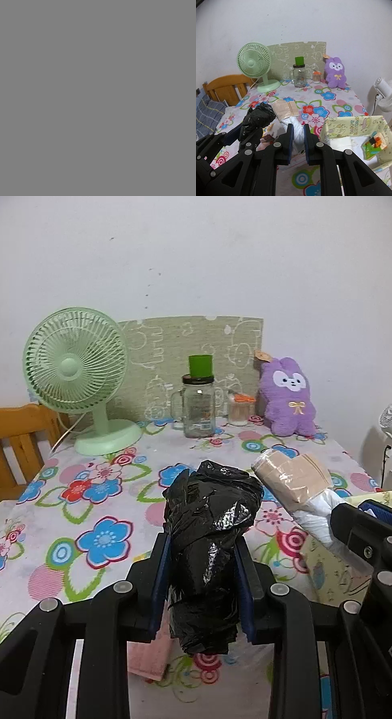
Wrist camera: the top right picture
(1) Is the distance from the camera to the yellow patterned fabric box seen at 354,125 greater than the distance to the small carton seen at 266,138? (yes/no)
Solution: no
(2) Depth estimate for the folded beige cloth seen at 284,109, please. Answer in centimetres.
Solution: Close to 13.8 centimetres.
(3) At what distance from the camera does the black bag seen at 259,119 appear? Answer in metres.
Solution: Somewhere near 0.132 metres.
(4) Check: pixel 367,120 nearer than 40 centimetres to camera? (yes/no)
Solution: yes
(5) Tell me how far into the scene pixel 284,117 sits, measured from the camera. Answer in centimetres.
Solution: That's 13.1 centimetres.
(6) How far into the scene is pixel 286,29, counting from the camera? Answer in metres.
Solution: The depth is 0.514 metres.
